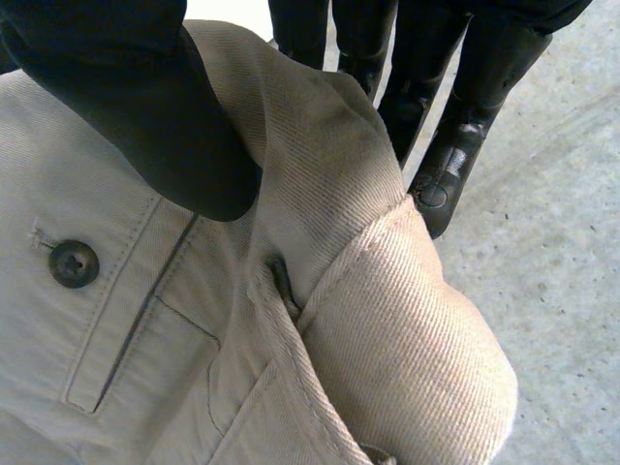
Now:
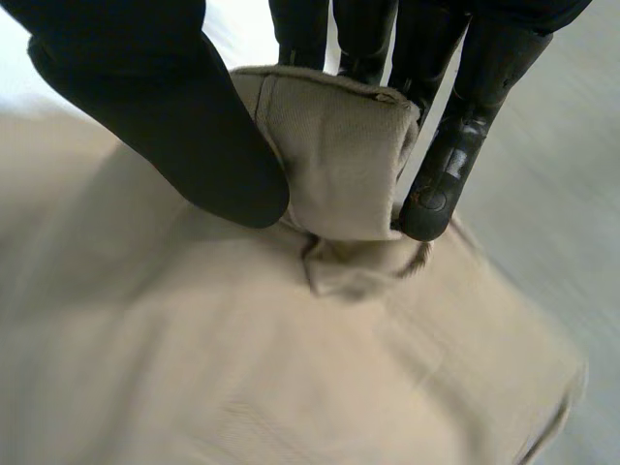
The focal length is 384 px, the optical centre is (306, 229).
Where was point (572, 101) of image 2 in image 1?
[452, 239]
